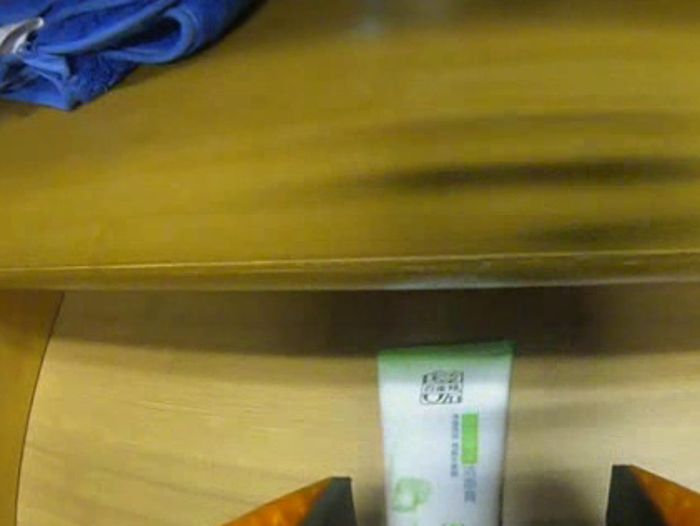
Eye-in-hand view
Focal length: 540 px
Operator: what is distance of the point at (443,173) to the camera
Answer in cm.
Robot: 12.2 cm.
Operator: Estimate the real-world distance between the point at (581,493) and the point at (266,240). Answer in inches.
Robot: 6.1 in.
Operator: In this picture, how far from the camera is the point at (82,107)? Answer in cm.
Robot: 20.1 cm.
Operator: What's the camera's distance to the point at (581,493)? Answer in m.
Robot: 0.175 m.
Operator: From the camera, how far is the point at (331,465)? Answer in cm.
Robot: 21.3 cm.
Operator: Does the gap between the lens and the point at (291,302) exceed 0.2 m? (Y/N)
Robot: Y.
